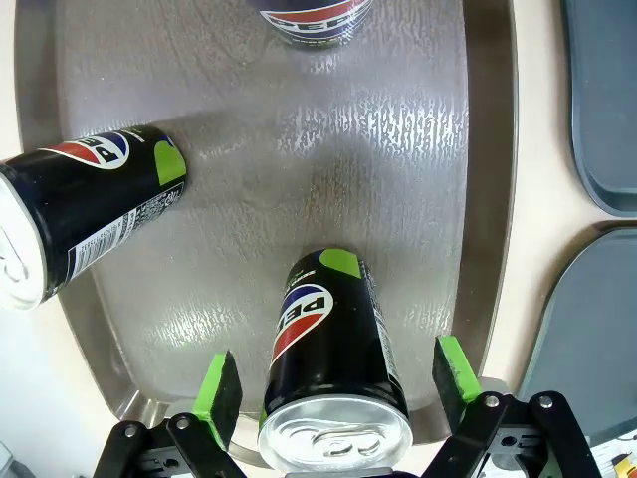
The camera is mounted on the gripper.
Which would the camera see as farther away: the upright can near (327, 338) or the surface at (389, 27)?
The surface at (389, 27).

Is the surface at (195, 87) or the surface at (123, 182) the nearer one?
The surface at (123, 182).

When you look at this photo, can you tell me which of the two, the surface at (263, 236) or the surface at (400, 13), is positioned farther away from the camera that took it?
The surface at (263, 236).

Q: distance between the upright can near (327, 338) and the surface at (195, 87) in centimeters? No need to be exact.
15 cm.

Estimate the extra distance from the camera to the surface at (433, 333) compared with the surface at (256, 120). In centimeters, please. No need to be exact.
5 cm.

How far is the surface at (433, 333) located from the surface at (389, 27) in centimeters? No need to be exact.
19 cm.

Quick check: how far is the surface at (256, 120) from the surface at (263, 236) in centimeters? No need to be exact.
7 cm.

